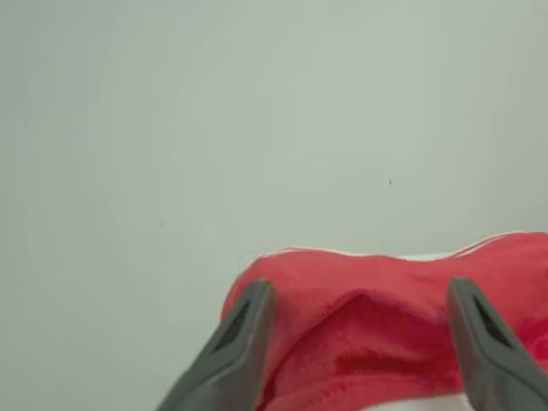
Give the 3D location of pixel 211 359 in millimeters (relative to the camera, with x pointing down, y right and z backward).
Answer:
(30, -12, -84)

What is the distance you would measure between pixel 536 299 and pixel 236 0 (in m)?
0.57

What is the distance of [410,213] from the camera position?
29.03 inches

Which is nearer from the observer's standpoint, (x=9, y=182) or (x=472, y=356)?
(x=472, y=356)

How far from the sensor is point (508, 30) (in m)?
0.74

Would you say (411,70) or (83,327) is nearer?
(83,327)

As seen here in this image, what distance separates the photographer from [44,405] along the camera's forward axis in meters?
0.59

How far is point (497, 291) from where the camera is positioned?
0.383ft

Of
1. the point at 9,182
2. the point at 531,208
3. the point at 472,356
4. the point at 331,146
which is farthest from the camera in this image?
the point at 531,208

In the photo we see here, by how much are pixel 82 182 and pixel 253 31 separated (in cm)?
29.1

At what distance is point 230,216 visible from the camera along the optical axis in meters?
0.63

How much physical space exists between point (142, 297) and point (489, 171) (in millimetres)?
649

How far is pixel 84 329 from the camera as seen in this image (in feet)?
1.94

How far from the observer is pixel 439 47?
2.298 ft

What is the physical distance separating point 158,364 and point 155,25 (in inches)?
17.70

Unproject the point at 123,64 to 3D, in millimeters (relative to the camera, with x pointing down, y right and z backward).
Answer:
(-165, -174, -563)

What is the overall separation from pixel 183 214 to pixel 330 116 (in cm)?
25.9

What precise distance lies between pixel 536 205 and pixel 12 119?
906 mm

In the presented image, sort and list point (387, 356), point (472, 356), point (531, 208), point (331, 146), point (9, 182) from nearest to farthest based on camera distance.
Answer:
1. point (472, 356)
2. point (387, 356)
3. point (9, 182)
4. point (331, 146)
5. point (531, 208)

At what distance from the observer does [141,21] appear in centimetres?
56.2

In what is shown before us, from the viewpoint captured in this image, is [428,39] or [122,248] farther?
[428,39]

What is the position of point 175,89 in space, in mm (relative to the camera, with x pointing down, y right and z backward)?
(-144, -120, -586)

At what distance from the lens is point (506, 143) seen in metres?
0.78
